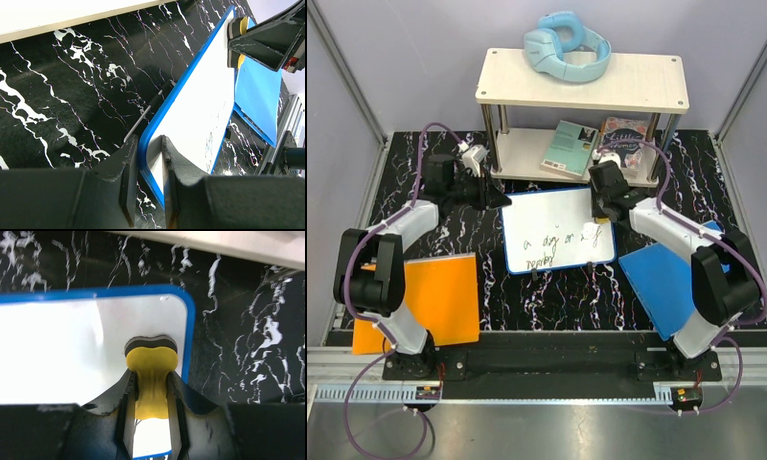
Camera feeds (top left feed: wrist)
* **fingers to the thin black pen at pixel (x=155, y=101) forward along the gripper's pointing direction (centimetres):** 14.4
